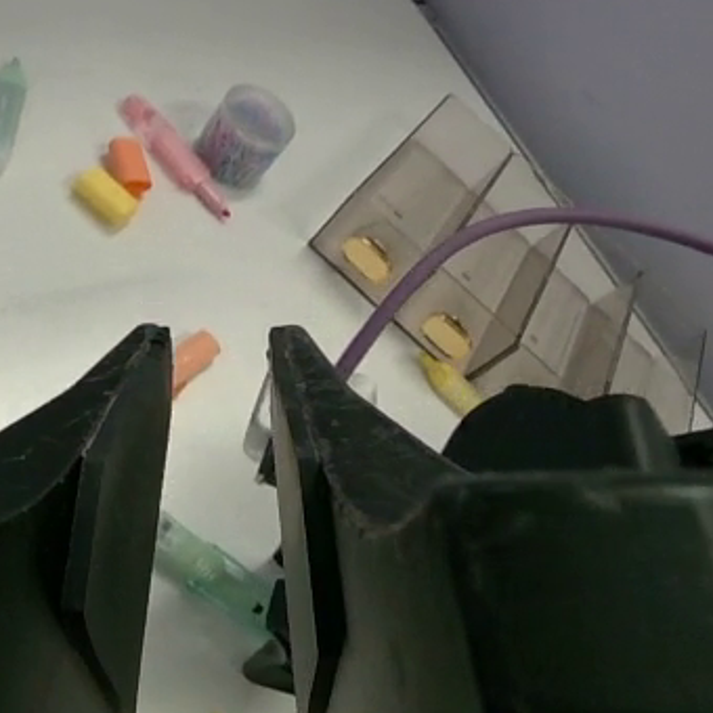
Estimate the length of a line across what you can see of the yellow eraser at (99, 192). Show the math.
True size ~ 4.2 cm
Edge pixels: (80, 174), (128, 218)
Apparent size = sqrt((128 - 80)**2 + (218 - 174)**2) = 65 px
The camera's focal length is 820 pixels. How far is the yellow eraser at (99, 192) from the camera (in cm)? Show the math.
Depth = focal length * true size / apparent size = 820 * 4.2 / 65 = 53.0 cm
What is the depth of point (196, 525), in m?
0.45
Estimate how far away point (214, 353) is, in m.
0.51
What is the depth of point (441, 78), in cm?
87.9
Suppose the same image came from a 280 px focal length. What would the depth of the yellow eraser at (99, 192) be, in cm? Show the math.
Depth = focal length * true size / apparent size = 280 * 4.2 / 65 = 18.1 cm
